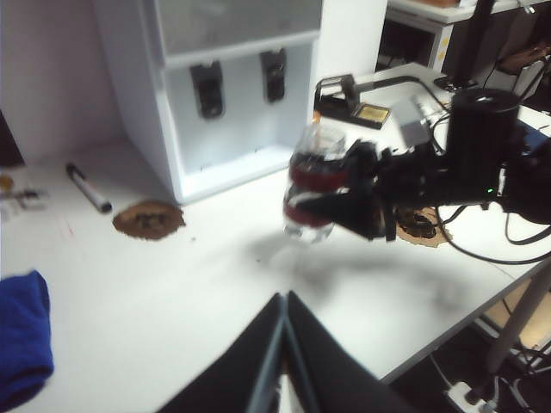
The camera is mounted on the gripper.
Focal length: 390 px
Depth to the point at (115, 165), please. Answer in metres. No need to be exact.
0.70 metres.
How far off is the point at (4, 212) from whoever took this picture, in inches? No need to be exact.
23 inches.
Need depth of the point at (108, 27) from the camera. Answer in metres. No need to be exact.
0.57 metres.
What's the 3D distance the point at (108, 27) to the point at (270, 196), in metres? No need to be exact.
0.34 metres.
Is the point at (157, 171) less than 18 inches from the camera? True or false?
False.
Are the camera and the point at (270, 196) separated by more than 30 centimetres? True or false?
True.
